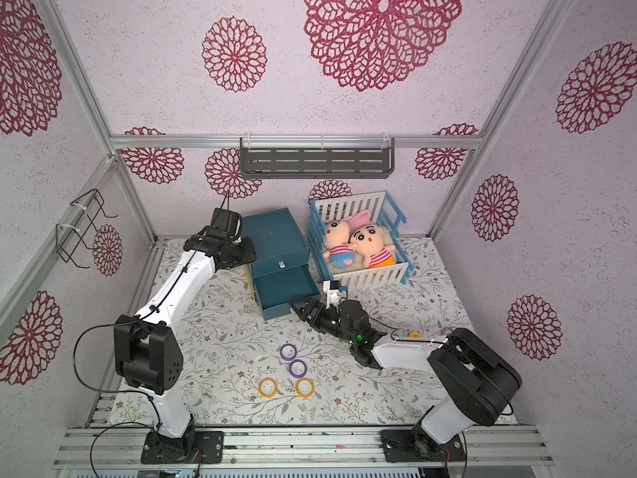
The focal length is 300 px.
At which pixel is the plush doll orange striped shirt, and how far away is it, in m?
(368, 241), 1.026 m
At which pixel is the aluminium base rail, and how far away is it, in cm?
(344, 446), 76.9 cm
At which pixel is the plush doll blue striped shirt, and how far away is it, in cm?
(342, 256), 103.4 cm
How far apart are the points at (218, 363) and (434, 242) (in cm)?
101.3
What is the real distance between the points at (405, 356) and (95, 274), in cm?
89.5
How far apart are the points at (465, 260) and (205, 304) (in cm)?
96.6
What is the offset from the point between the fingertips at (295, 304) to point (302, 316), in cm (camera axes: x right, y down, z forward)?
1.5, 1.9, -9.2
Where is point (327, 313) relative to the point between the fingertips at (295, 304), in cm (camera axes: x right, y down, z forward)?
8.0, 1.2, -8.1
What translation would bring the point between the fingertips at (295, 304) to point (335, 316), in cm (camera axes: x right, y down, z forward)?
10.0, 1.9, -9.2
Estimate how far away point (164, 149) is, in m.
0.985
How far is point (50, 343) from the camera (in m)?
0.733
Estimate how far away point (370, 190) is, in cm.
113.4
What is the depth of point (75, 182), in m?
0.827
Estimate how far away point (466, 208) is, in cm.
107.8
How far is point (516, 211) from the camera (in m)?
0.851
